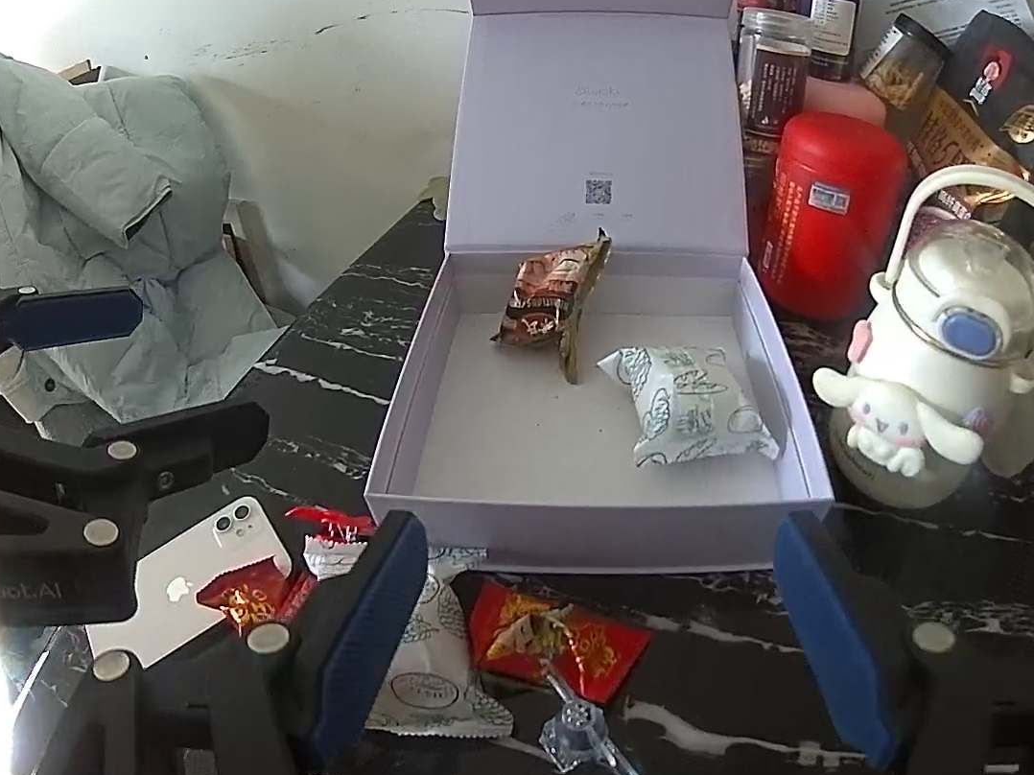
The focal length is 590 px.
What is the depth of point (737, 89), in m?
0.437
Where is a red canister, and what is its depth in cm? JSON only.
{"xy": [841, 172], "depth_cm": 37.9}
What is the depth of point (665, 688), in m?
0.244
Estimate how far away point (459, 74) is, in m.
0.636
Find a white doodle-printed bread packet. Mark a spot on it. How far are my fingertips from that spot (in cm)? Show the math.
Where the fingertips would meet: pixel (603, 524), depth ≈ 12.9 cm
White doodle-printed bread packet: pixel (692, 406), depth ≈ 31.3 cm
Forward = object depth - fingertip depth = 31.3 - 12.9 = 18.4 cm
Right of the fingertips ≈ 4.9 cm
Down from the fingertips ≈ -1.3 cm
Total distance = √(forward² + right² + down²) = √(18.4² + 4.9² + (-1.3)²) = 19.1 cm
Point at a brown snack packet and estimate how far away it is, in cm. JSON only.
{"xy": [553, 284], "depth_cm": 38.2}
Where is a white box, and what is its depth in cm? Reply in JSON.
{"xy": [596, 67], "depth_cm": 43.7}
